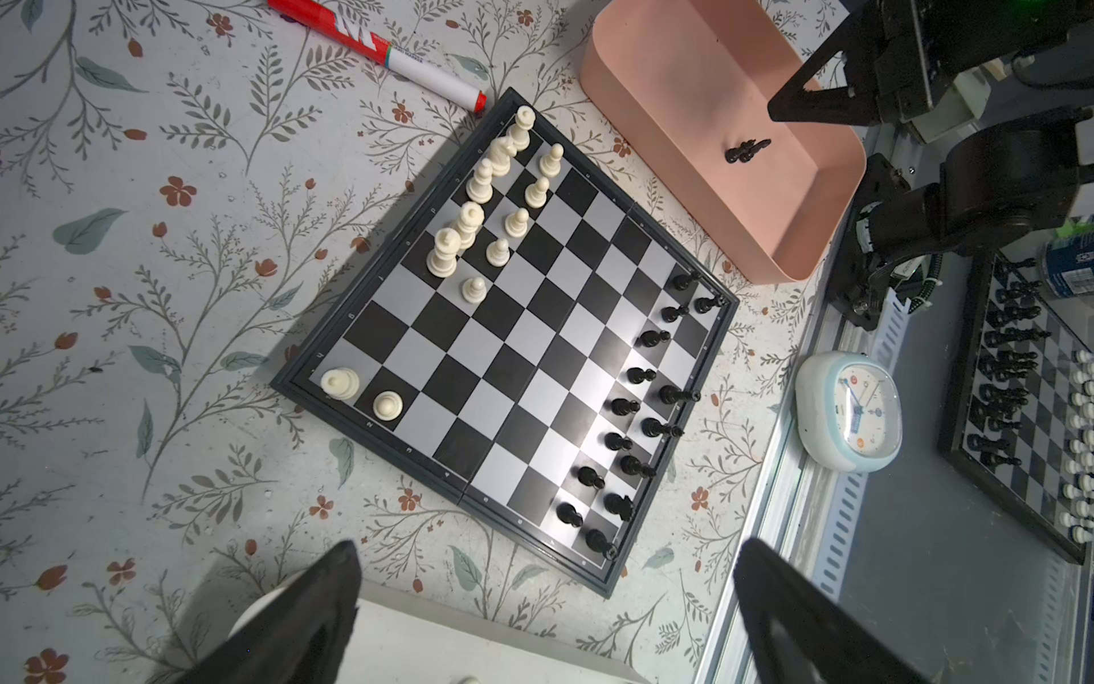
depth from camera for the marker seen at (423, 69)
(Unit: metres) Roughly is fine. Roughly 0.27 m.
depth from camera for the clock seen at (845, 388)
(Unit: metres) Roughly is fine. Roughly 0.36 m.
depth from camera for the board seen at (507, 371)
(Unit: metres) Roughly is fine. Roughly 0.26 m.
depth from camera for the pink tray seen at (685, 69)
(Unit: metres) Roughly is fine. Roughly 0.37 m.
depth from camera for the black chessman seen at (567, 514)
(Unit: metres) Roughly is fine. Roughly 0.25 m.
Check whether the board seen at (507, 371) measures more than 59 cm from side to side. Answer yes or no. No.
